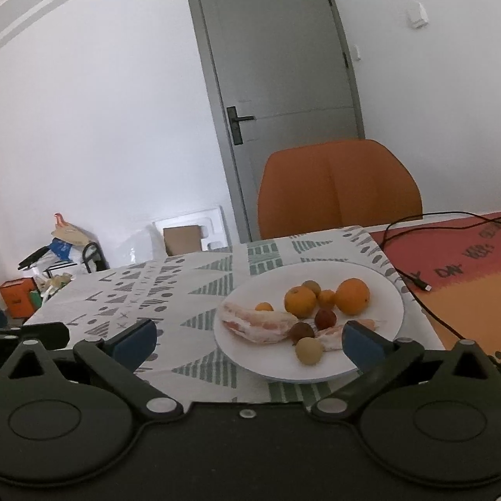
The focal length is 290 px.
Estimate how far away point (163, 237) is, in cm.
179.9
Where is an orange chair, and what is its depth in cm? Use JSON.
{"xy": [337, 186], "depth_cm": 79.3}
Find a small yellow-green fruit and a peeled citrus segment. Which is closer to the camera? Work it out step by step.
Small yellow-green fruit: at (309, 350), depth ≈ 25.7 cm
Peeled citrus segment: at (259, 326), depth ≈ 29.4 cm
Compare the depths: 25.7 < 29.4
Answer: small yellow-green fruit
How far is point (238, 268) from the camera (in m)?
0.489
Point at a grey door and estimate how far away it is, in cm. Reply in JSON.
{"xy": [278, 73], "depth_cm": 144.3}
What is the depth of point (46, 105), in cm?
146.9
